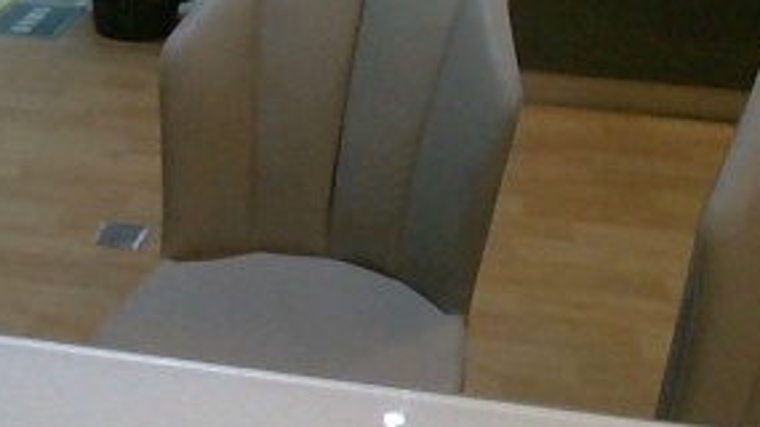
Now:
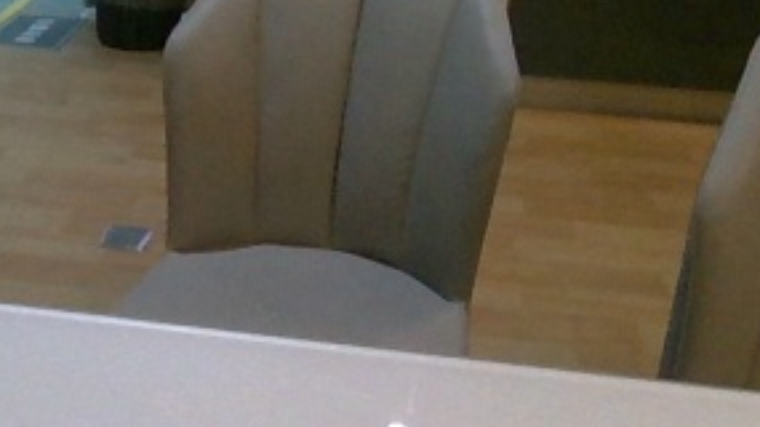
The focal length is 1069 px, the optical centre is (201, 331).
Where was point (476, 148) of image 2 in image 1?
[476, 160]
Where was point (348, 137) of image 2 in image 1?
[346, 146]
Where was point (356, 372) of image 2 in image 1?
[353, 410]
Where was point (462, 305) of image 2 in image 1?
[461, 318]
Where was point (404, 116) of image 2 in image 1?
[403, 125]
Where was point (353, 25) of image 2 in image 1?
[353, 32]
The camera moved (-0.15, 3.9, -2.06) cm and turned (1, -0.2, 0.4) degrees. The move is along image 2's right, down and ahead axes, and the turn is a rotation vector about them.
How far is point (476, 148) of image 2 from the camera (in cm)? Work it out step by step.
Same point in image 1: (476, 160)
Lens distortion: small
Without the rotation = (476, 160) rotated by (-1, 0.2, -0.4) degrees = (478, 177)
Disparity in y = 177 − 148 = 29 px
Pixels from centre = 177 − 331 = -154 px
Depth = (focal length × move down − pixels from centre × move ahead) ÷ disparity = (1069 × 3.9 − (-154) × (-2.06)) ÷ 29 = (4169.1 − 317.24) ÷ 29 = 3851.86 ÷ 29 = 132.8 cm
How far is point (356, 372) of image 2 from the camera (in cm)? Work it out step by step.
Same point in image 1: (353, 410)
Lens distortion: small
Without the rotation = (353, 410) rotated by (-1, 0.2, -0.4) degrees = (358, 428)
Disparity in y = 428 − 372 = 56 px
Pixels from centre = 428 − 331 = 97 px
Depth = (focal length × move down − pixels from centre × move ahead) ÷ disparity = (1069 × 3.9 − 97 × (-2.06)) ÷ 56 = (4169.1 − (-199.82)) ÷ 56 = 4368.92 ÷ 56 = 78.0 cm
